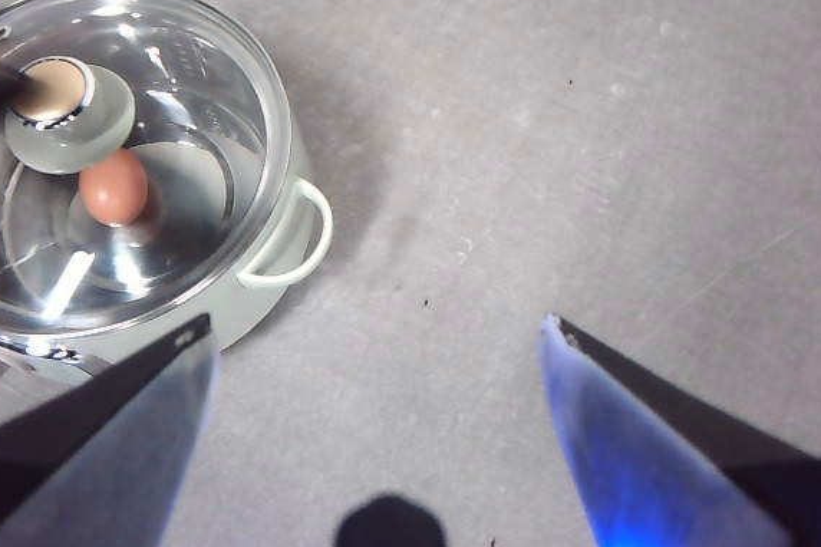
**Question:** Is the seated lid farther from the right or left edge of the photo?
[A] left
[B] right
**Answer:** [B] right

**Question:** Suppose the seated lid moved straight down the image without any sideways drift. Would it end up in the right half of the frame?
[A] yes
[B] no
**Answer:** [B] no

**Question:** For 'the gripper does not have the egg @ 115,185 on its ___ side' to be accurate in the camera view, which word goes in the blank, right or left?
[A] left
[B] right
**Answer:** [B] right

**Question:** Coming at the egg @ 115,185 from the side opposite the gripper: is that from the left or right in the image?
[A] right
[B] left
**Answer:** [B] left

